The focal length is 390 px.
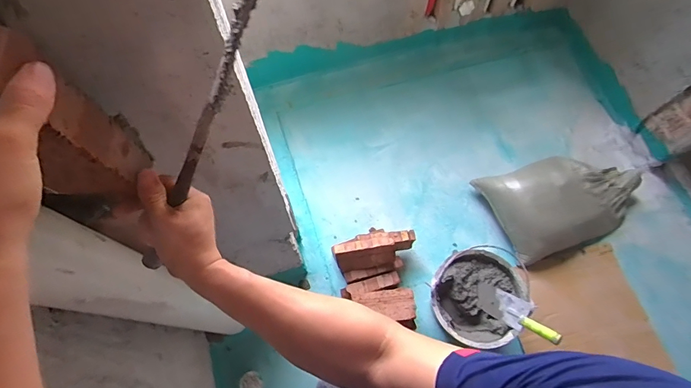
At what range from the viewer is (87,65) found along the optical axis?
37.2cm

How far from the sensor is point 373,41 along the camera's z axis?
176.1 centimetres

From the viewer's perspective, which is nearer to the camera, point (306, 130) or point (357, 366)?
point (357, 366)

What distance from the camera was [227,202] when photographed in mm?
730

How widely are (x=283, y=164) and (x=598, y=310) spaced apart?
130.6 centimetres

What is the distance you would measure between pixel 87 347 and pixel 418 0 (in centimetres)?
160.7

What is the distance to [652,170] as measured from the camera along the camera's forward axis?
172.7 centimetres

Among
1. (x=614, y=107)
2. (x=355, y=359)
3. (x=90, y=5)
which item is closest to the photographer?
(x=90, y=5)

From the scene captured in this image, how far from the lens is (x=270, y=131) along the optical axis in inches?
68.17

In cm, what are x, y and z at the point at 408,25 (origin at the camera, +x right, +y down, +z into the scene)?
(28.3, -75.4, 175.3)

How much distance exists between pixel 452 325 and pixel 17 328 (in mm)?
1254

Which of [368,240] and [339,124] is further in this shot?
[339,124]

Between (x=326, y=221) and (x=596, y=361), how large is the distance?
136.8 cm

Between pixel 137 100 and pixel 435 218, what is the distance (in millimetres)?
1372

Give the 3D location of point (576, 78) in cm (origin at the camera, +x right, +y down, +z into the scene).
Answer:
(105.4, -52.6, 178.4)

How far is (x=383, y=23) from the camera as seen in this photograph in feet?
5.52

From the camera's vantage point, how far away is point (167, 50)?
1.299ft

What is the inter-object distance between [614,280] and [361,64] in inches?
53.29

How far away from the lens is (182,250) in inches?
16.30

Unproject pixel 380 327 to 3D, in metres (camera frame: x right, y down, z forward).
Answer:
(0.039, 0.151, 0.442)

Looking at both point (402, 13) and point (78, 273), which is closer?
point (78, 273)

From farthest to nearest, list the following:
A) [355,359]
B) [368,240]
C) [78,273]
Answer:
[368,240]
[78,273]
[355,359]

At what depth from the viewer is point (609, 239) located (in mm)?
1546
